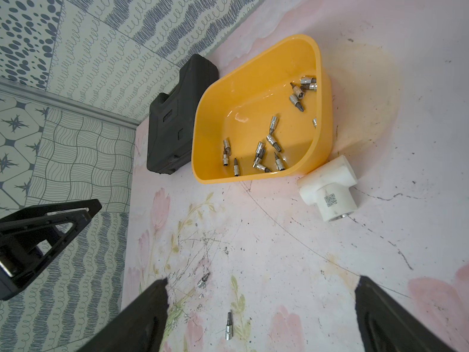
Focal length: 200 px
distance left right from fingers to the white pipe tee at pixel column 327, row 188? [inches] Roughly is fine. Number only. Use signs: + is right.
+3
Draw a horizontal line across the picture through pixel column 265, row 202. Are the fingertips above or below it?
below
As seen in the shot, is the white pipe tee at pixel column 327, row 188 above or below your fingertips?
above
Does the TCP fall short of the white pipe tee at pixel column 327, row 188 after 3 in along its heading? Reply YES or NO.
YES
